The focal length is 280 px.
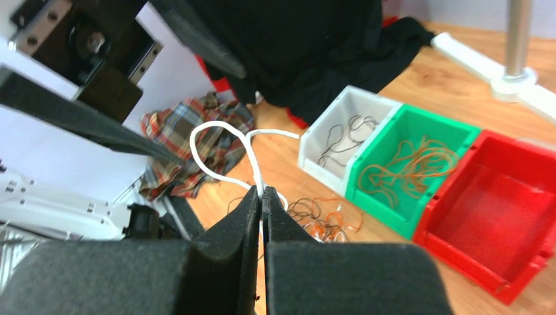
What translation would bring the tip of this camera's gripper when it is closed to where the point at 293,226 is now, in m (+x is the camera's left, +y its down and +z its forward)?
(-0.012, 0.003, -0.060)

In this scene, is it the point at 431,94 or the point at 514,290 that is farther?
the point at 431,94

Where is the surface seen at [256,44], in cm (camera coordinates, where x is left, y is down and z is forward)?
(3.8, -22.5, 56.6)

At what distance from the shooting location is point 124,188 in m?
0.827

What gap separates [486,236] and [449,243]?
4.6 centimetres

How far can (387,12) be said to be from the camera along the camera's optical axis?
0.712 meters

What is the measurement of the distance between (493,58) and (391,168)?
29.5 cm

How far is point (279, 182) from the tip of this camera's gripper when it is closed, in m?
0.446

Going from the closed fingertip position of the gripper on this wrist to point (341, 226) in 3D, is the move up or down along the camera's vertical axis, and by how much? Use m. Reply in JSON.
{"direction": "down", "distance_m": 0.100}

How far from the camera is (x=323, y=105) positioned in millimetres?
617

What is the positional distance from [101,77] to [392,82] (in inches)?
21.98

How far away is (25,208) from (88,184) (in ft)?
1.304

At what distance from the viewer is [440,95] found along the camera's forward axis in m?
0.535

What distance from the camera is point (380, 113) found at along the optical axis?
51.9 cm

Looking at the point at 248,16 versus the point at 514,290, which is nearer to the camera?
the point at 514,290

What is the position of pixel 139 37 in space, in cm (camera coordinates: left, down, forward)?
(11.6, -10.1, 23.9)

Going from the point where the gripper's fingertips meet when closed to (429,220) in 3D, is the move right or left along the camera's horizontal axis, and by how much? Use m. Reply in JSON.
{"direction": "right", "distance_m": 0.212}

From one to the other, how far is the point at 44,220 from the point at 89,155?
1.163ft

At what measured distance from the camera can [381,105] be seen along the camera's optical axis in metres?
0.498

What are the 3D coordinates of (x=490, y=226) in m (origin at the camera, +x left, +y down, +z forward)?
(-0.298, 0.098, 0.386)

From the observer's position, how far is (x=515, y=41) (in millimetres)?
394

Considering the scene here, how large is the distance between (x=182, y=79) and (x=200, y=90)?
0.205 feet

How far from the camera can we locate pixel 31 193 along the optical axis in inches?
16.01

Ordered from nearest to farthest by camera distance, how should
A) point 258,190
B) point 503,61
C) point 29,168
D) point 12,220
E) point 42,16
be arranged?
1. point 258,190
2. point 42,16
3. point 12,220
4. point 503,61
5. point 29,168

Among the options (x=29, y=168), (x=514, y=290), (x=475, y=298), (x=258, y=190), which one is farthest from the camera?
(x=29, y=168)

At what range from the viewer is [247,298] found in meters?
0.064

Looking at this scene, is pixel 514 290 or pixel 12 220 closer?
pixel 514 290
